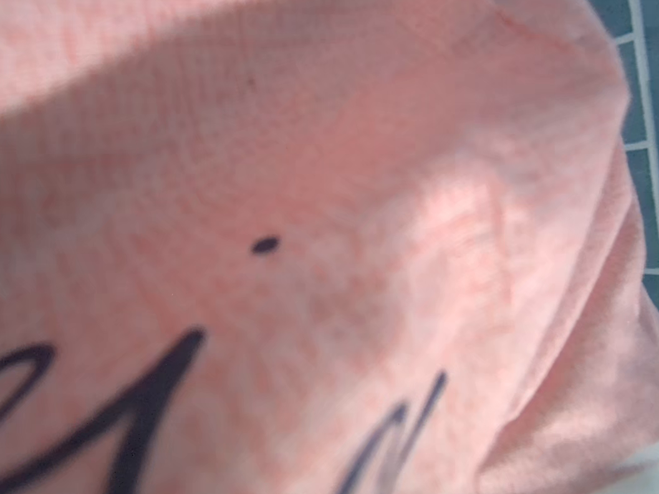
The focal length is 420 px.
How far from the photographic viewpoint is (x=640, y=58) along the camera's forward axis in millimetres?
390

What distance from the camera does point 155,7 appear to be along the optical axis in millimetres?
58

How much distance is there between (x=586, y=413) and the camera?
115mm

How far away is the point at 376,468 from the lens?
65 mm

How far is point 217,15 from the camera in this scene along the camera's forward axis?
0.214 feet

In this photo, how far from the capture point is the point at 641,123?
415 millimetres

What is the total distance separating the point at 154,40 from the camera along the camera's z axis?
0.060 meters

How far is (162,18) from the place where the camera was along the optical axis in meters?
0.060
